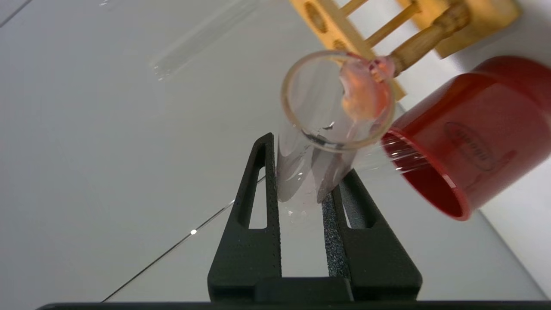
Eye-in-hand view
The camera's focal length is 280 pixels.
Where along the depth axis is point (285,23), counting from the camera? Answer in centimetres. 37.3 cm
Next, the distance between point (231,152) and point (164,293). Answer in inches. 9.7 in
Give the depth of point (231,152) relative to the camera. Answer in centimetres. 39.3 cm
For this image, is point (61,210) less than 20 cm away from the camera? nope
